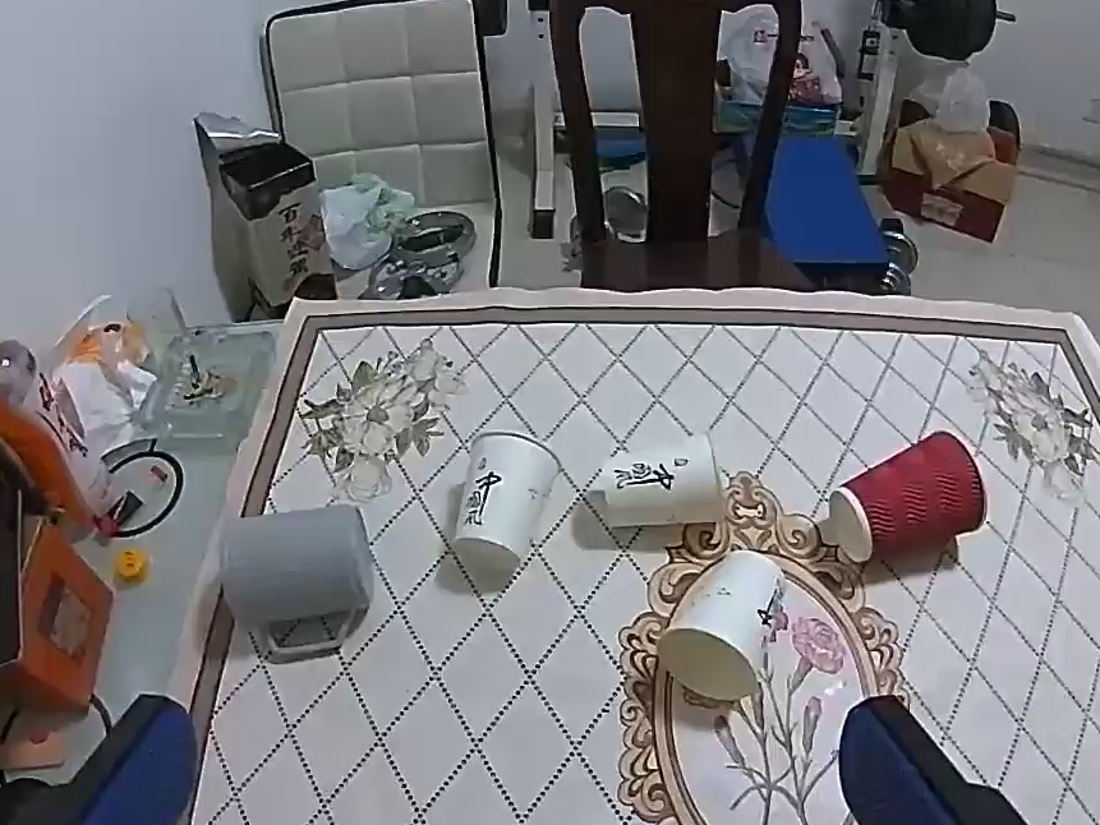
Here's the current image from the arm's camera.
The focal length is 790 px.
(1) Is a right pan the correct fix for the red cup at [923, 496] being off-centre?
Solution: yes
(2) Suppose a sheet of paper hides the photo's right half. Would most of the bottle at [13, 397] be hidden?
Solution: no
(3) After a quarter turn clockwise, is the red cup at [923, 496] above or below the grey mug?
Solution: below
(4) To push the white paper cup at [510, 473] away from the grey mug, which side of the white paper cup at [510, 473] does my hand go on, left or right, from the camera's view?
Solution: left
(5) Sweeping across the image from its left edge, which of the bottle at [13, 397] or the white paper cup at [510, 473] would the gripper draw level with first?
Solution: the bottle
